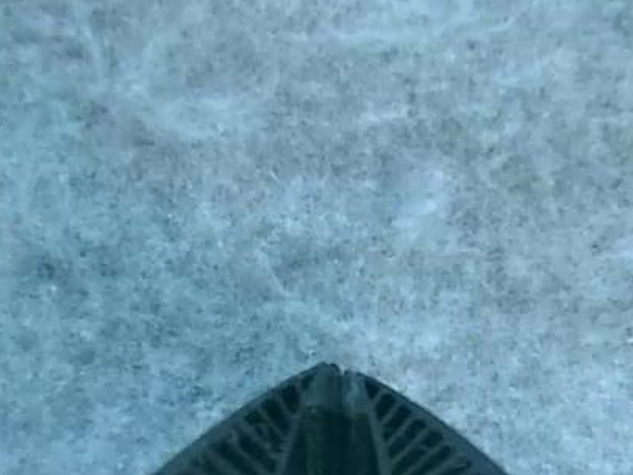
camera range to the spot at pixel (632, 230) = 5.0in
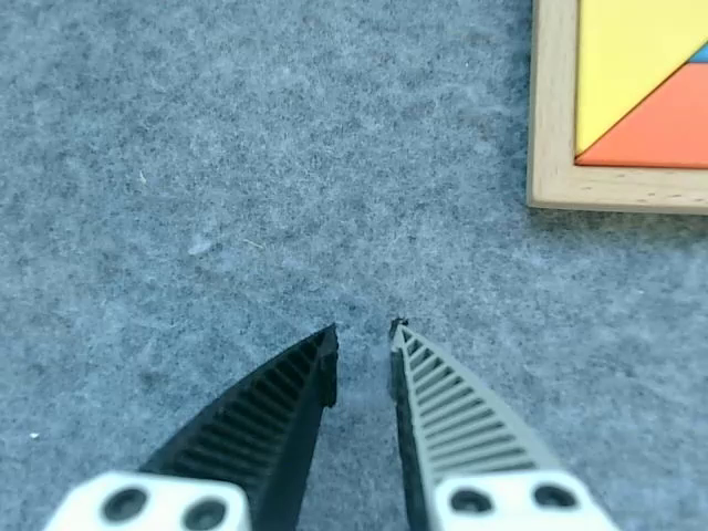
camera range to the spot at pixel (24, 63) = 6.0in
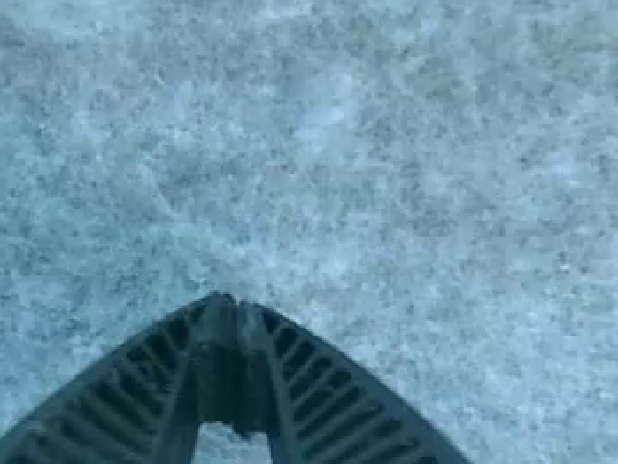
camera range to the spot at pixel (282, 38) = 5.3in
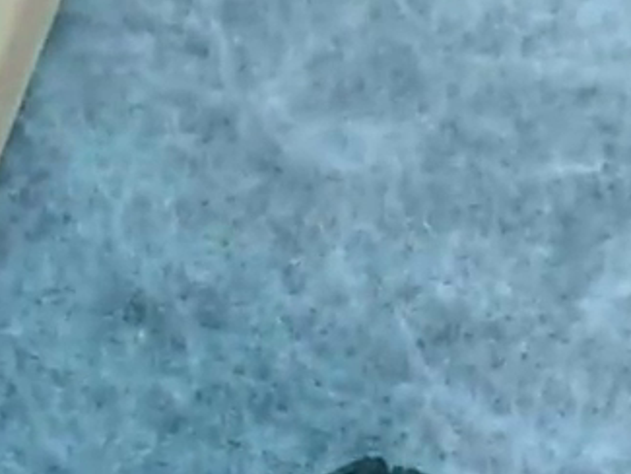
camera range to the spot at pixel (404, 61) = 5.6in
